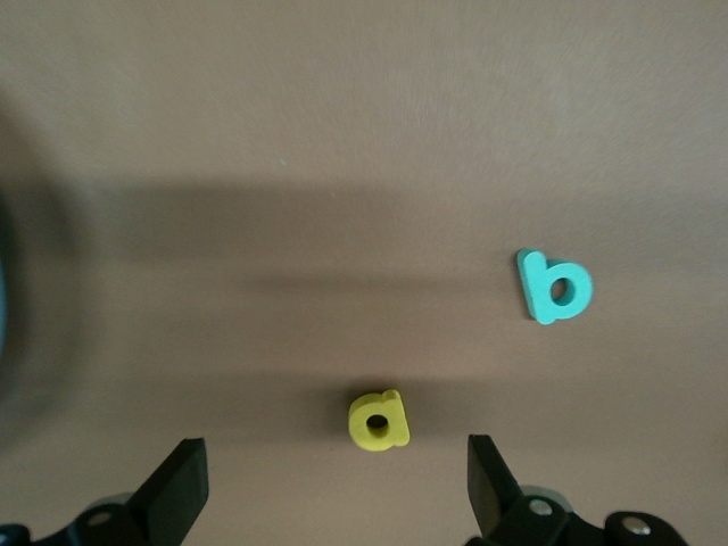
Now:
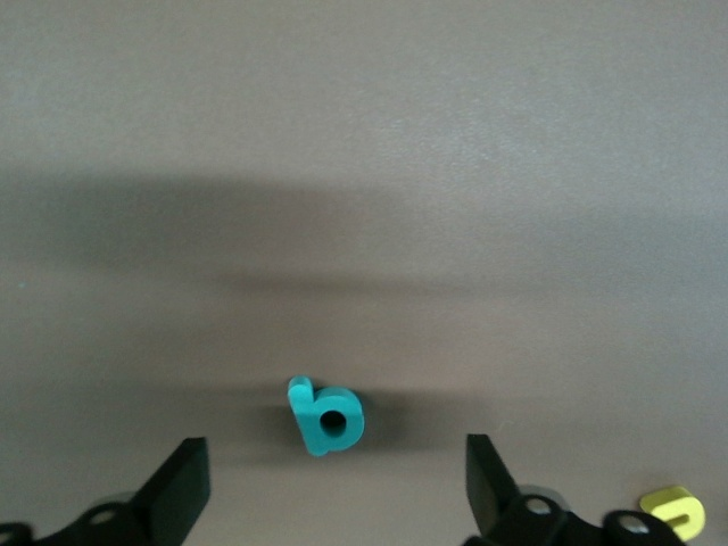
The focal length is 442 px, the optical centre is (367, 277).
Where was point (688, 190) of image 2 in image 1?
out of view
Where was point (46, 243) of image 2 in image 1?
[305, 118]
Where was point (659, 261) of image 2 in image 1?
out of view
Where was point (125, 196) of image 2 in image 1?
[382, 67]
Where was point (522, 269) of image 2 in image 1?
out of view
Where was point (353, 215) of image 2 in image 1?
[594, 80]
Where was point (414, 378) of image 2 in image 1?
[637, 248]
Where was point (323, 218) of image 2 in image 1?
[565, 85]
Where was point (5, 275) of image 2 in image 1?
[267, 151]
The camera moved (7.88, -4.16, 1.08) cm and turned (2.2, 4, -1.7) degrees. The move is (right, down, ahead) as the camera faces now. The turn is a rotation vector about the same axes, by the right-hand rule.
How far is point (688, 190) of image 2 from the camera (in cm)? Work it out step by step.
Match in image 1: out of view, so can't triangulate
Depth: about 16.6 cm
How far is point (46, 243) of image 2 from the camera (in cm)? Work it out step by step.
Match in image 1: (305, 118)
Lens distortion: small
With the camera's turn undone = (305, 118) rotated by (-2.2, -4, 1.7) degrees = (279, 133)
Parallax in x = 279 - 46 = 233 px
Pixels from centre = 279 - 367 = -88 px
Depth = (focal length * move right - pixels from centre * move ahead) / parallax = (442 * 7.88 - (-88) * 1.08) / 233 = (3482.96 - (-95.04)) / 233 = 3578 / 233 = 15.4 cm
